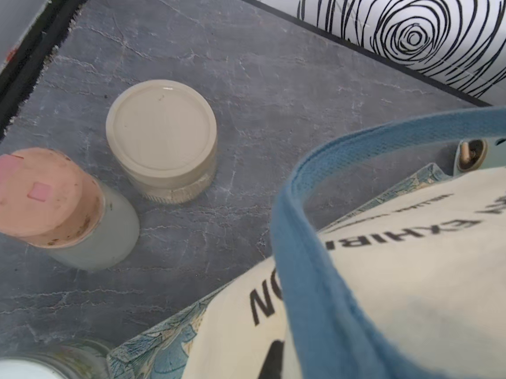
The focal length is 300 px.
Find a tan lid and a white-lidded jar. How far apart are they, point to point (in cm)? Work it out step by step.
Tan lid: pixel (41, 201), depth: about 15.8 cm
White-lidded jar: pixel (162, 122), depth: about 22.9 cm
Offset in the image plane: about 6.5 cm
Depth offset = 22.9 - 15.8 = 7.1 cm
Total distance = sqrt(offset in the image plane^2 + depth offset^2) = sqrt(6.5^2 + 7.1^2) = 9.6 cm
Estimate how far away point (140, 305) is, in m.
0.255
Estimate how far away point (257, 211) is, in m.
0.304
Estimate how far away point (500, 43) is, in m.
0.391
